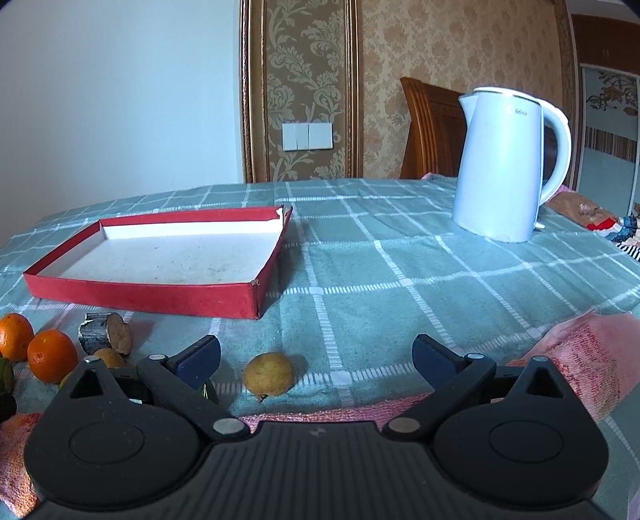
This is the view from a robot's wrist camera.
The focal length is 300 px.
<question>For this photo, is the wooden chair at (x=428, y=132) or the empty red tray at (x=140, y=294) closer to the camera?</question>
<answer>empty red tray</answer>
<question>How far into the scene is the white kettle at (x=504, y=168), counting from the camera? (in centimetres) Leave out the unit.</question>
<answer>35</answer>
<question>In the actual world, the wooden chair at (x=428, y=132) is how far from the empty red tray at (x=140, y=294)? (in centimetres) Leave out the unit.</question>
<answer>109</answer>
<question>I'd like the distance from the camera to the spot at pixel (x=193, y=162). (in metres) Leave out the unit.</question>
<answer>0.85</answer>
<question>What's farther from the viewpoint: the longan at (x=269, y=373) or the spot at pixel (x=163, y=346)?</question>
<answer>spot at pixel (x=163, y=346)</answer>
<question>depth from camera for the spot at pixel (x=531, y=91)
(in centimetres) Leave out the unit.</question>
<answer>134</answer>
